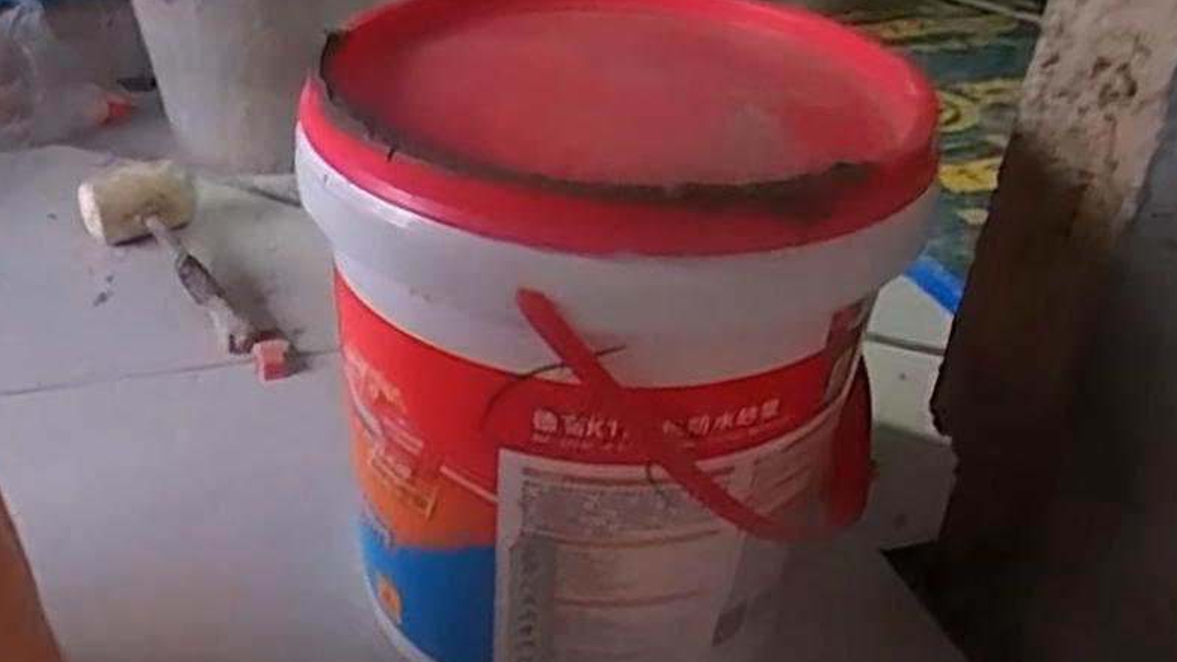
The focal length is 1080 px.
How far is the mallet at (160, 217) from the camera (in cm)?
97.7
